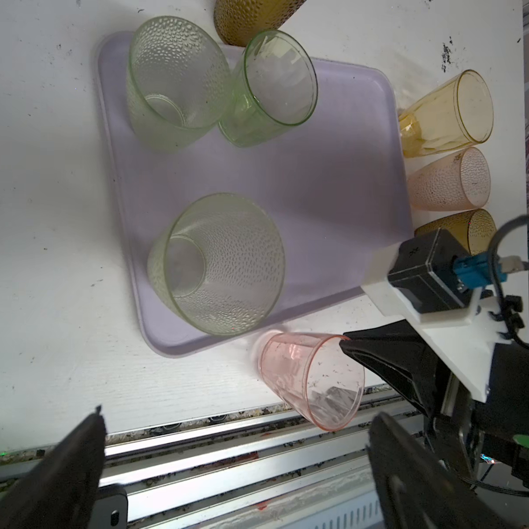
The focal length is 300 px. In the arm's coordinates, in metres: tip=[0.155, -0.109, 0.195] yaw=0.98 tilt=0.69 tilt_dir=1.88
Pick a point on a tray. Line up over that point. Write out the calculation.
Tray: at (324, 177)
Where the gripper would land: (135, 332)
Gap right in the image ≈ 0.216 m
Gap up in the image ≈ 0.157 m
Image right, in the arm's axes = (cos(yaw), sin(yaw)) = (cos(0.98), sin(0.98)) = (0.557, 0.830)
Image up, in the arm's axes = (-sin(yaw), cos(yaw)) = (-0.830, 0.557)
Move = gap right * image right + gap up * image up = 0.216 * (0.557, 0.830) + 0.157 * (-0.830, 0.557) = (-0.010, 0.267) m
New position = tip + move = (0.155, -0.109) + (-0.010, 0.267) = (0.145, 0.158) m
Length of the move = sqrt((-0.010)^2 + 0.267^2) = 0.267 m
Lined up before the move (within 0.02 m)? 0.267 >= 0.02, so no
